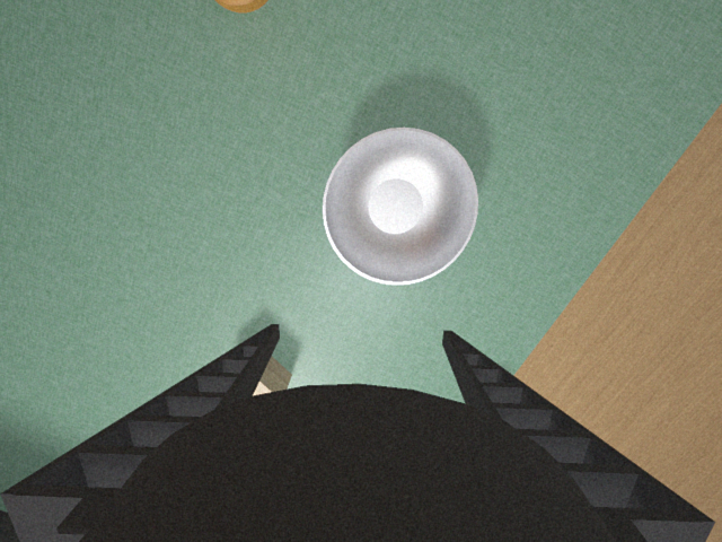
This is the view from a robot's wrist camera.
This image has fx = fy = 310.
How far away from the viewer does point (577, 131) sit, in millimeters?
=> Approx. 385 mm
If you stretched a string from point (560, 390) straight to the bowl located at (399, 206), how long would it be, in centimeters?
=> Approx. 133 cm
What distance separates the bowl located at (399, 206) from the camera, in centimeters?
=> Approx. 41 cm
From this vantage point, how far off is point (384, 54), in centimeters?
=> Approx. 36 cm
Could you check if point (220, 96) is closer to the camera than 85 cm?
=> Yes
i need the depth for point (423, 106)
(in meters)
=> Approx. 0.38 m
